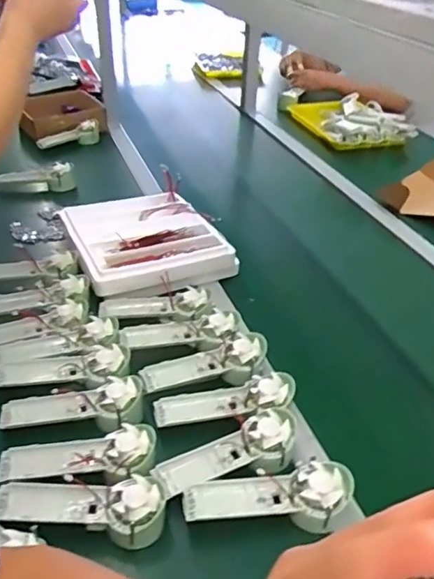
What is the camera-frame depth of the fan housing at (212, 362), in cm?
75.4
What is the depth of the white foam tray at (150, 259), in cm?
103.4
